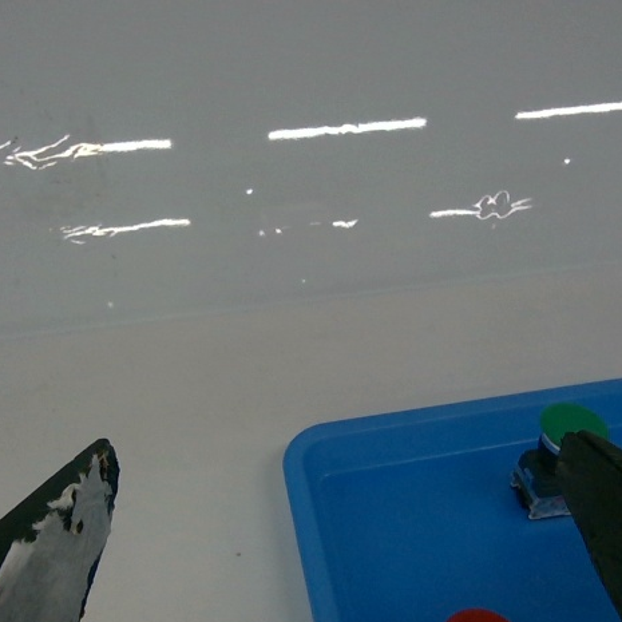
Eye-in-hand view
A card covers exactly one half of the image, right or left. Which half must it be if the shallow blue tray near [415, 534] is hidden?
Right.

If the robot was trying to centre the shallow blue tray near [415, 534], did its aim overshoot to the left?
Yes.

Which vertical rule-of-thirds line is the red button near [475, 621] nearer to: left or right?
Right.

